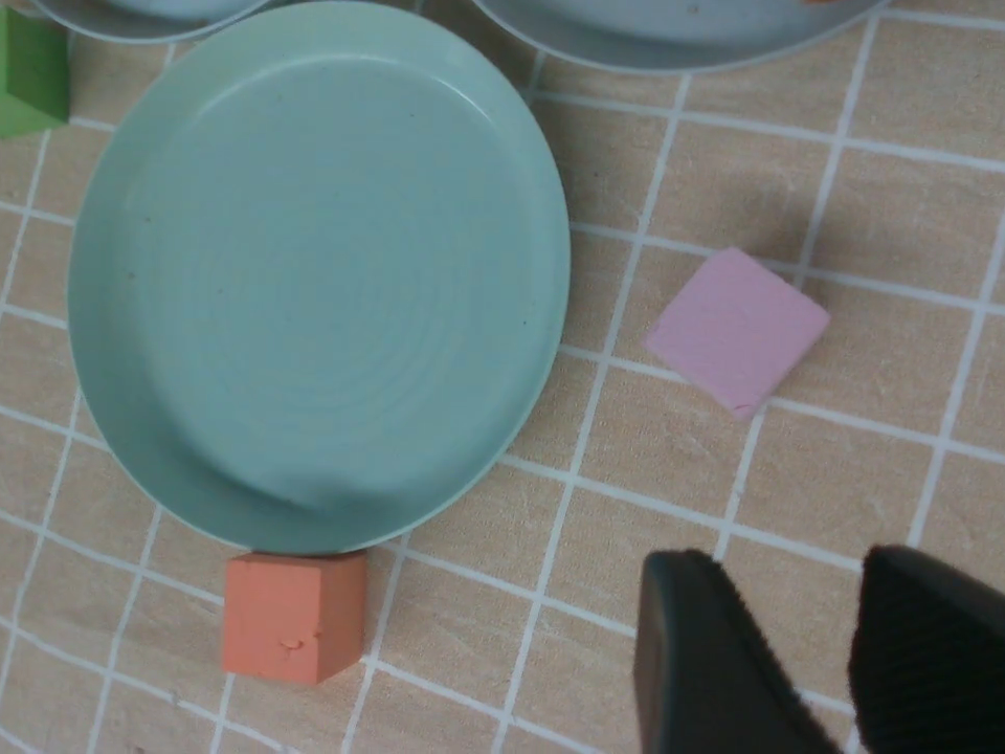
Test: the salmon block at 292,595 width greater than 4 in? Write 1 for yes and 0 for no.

0

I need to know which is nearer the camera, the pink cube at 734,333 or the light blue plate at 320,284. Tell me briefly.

The pink cube is nearer the lens.

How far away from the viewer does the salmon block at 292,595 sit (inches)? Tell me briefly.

Roughly 12 in.

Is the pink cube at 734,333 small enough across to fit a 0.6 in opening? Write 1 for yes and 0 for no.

0

